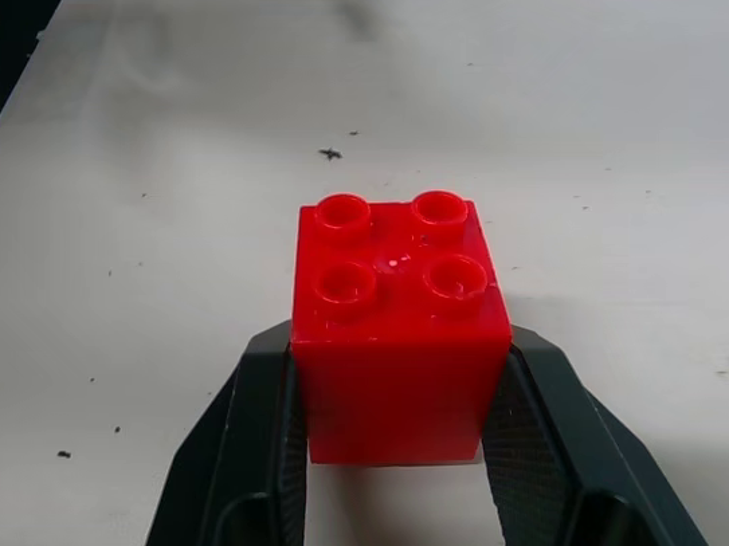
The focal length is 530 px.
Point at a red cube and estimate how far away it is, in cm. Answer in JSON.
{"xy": [403, 332], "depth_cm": 7.4}
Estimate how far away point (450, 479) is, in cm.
9.4
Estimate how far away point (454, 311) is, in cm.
7.5
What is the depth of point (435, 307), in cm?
7.6
